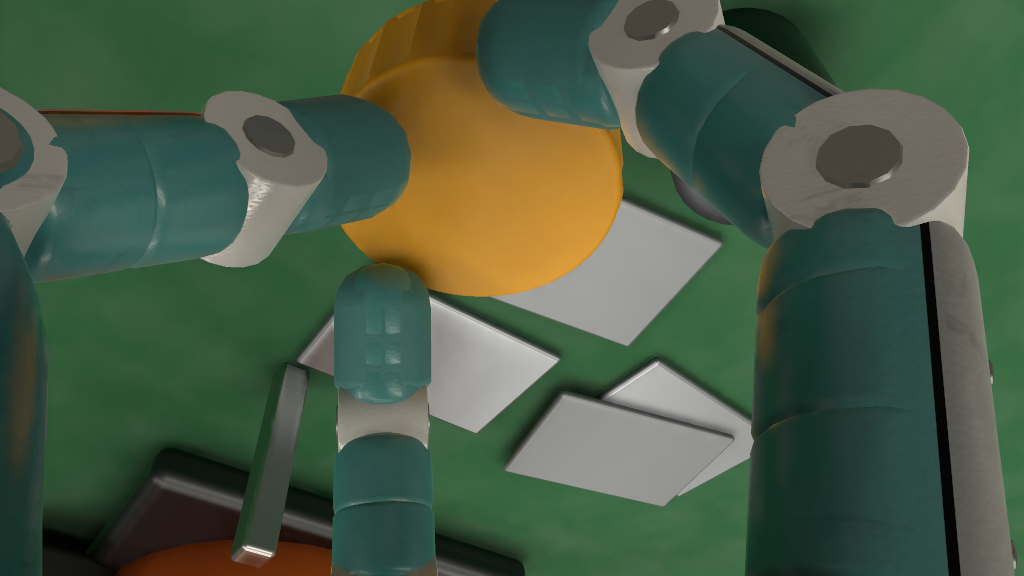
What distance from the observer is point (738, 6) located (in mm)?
328

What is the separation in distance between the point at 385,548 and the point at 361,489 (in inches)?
0.43

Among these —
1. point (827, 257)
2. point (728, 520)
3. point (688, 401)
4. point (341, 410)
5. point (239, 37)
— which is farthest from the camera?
point (728, 520)

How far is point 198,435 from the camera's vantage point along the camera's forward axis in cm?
51.6

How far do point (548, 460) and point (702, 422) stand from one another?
10.4cm

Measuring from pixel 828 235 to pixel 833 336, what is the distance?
0.010 meters

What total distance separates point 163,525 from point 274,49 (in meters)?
0.355

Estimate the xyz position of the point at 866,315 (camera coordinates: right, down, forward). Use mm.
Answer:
(28, 2, 63)

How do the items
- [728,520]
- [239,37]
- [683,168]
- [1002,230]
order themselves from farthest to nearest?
[728,520]
[1002,230]
[239,37]
[683,168]

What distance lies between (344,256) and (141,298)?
4.59 inches

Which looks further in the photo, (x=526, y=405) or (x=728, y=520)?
(x=728, y=520)

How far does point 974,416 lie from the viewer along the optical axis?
0.059m

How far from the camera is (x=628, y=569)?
665 millimetres

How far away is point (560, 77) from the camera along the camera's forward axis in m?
0.102

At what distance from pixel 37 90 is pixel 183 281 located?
0.118 m

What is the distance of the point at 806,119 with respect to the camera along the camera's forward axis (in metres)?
0.077

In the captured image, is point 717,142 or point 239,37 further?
point 239,37

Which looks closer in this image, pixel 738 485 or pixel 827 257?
pixel 827 257

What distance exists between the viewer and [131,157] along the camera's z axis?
0.266 ft

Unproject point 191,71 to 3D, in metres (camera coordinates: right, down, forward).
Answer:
(-0.137, -0.093, 0.339)

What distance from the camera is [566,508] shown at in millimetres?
595

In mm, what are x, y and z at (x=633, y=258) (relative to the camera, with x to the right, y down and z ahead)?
(64, -15, 415)

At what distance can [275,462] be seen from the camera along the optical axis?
1.380ft
